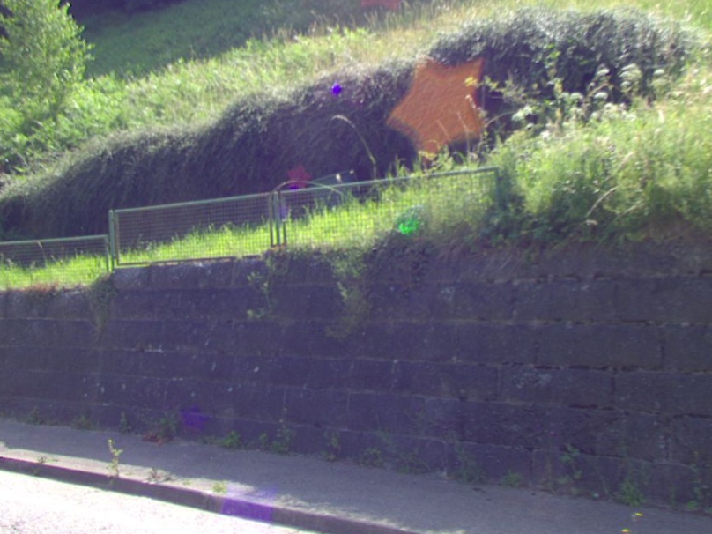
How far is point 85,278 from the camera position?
9.82 meters

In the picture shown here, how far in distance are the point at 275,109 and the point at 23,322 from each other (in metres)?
4.68

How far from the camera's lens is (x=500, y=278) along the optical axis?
692cm

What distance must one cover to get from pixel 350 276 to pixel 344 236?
21.7 inches

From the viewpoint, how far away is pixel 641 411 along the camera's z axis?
20.3 ft

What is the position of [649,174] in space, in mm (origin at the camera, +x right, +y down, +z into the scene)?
(2055, -641, 6605)

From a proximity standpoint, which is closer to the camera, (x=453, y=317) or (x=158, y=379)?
(x=453, y=317)

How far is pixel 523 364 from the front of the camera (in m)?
6.70

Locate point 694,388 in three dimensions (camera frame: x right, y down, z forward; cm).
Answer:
(217, 77, 604)

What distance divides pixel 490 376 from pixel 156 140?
8.94m

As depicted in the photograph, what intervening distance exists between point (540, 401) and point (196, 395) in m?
3.38

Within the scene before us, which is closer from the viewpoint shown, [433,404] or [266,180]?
[433,404]

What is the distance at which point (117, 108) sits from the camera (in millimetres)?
21124

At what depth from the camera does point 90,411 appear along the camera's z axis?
9017 mm

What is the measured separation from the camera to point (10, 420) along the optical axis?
31.2 ft

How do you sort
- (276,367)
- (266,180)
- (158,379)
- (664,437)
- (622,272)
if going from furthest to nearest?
1. (266,180)
2. (158,379)
3. (276,367)
4. (622,272)
5. (664,437)

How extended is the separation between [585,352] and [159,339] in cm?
432

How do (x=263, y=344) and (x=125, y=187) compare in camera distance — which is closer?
(x=263, y=344)

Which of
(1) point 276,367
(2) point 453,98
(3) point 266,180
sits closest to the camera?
(1) point 276,367

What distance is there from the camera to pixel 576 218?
22.2 ft

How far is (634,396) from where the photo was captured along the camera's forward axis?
6221mm

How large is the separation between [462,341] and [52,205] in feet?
34.5

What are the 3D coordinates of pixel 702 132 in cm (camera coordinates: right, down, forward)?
(240, -91, 659)
